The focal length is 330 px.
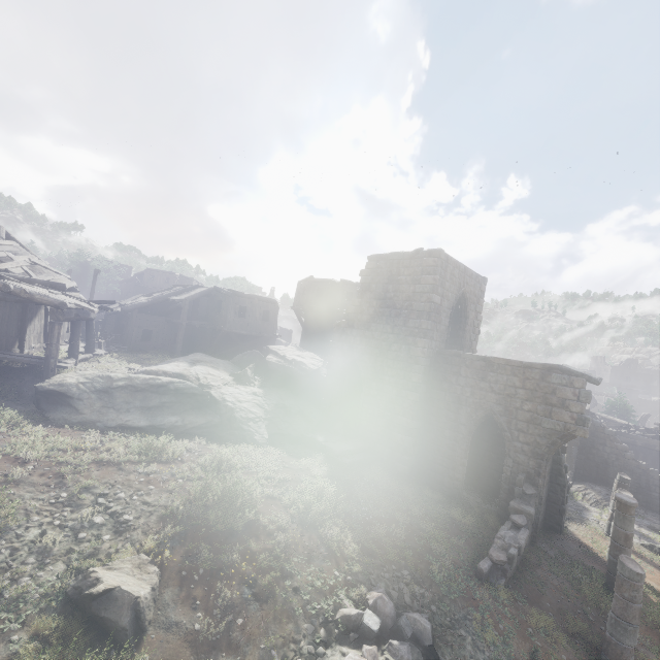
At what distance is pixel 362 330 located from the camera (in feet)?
58.0

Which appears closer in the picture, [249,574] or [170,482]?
[249,574]

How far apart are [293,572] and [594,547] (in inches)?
579

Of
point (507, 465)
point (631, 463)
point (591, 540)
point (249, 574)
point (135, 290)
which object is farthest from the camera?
point (135, 290)

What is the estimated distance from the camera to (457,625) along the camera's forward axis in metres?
7.84

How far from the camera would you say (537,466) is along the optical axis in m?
12.4

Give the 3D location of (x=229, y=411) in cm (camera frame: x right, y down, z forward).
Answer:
(-450, 367, 1477)

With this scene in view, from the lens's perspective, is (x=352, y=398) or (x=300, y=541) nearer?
(x=300, y=541)

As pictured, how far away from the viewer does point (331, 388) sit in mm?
18734

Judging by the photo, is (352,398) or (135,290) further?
(135,290)

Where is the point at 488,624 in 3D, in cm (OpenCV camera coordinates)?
(375, 697, 781)

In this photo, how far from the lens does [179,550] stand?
24.4 feet

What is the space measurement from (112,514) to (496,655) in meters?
9.40

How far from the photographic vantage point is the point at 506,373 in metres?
13.5

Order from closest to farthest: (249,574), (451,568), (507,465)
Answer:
(249,574) < (451,568) < (507,465)

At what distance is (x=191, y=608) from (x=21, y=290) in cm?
1366

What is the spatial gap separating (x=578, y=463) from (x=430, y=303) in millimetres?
19325

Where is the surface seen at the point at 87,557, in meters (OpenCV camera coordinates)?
(-5.01, 4.69, 6.81)

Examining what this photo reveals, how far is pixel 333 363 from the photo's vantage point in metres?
18.9

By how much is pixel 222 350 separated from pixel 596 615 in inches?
990

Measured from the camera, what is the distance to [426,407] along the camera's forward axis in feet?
51.4

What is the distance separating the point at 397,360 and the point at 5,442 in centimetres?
1419

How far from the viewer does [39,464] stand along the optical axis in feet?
28.3
